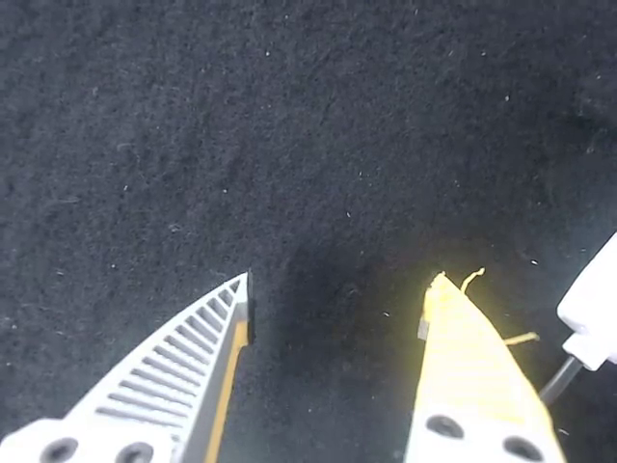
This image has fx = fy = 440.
depth reading for the spot at column 548, row 378	14.8 cm.
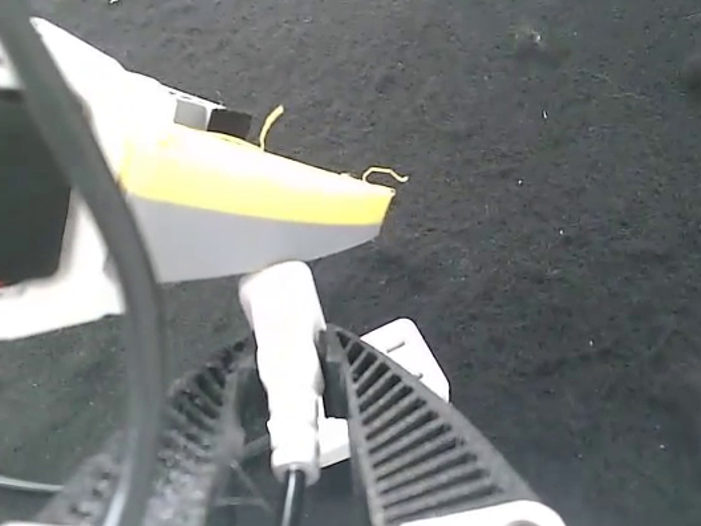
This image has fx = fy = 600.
depth reading for the small white plastic plug @ column 283, row 302	11.9 cm.
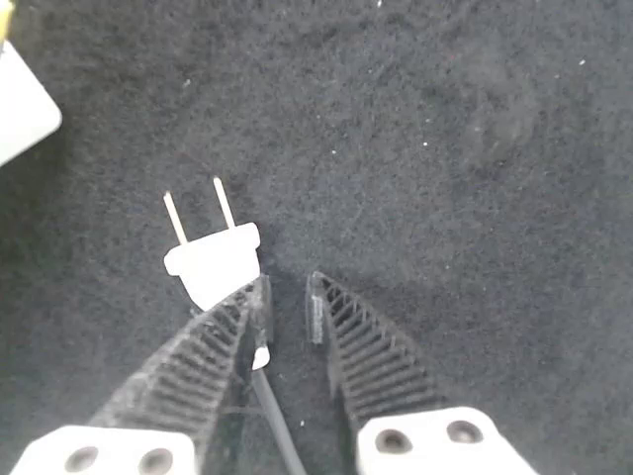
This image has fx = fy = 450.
depth reading for the loose two-prong plug @ column 213, row 261	12.1 cm.
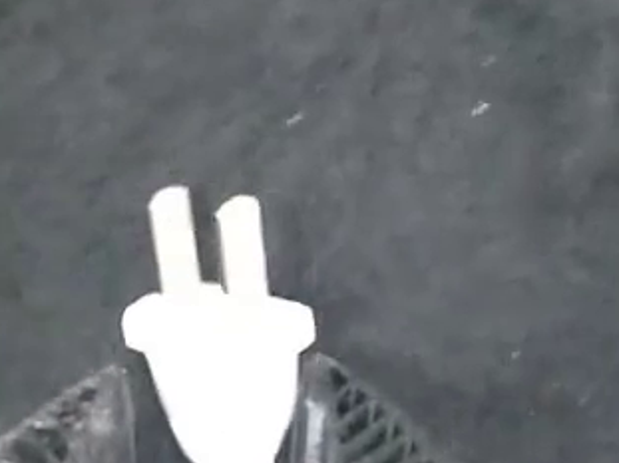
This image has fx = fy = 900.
depth reading for the spot at column 154, row 100	11.8 cm.
